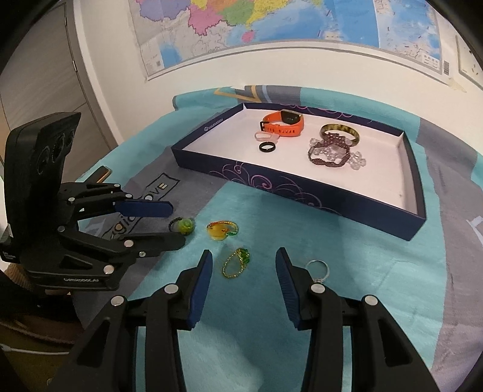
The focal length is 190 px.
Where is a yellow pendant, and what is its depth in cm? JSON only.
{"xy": [219, 230], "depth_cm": 15.3}
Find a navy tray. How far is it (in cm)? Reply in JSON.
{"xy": [302, 186], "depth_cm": 15.1}
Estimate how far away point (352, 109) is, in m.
0.27
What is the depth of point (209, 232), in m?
0.15
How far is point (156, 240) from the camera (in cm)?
13.2
